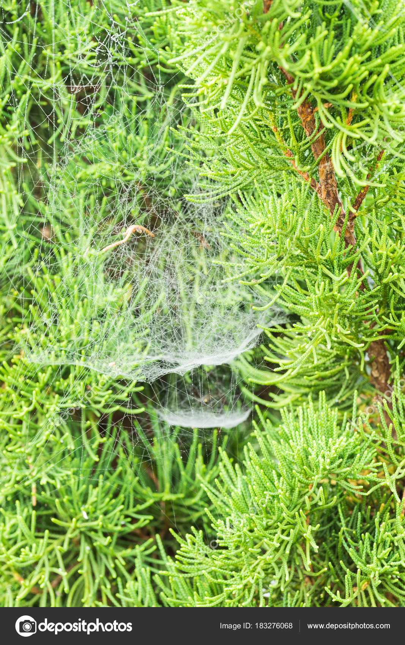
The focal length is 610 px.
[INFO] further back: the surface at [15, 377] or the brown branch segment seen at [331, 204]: The surface at [15, 377]
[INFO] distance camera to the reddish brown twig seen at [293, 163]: 223 mm
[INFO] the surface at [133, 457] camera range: 311 mm
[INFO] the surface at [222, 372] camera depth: 328 mm
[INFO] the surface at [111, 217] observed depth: 309 mm
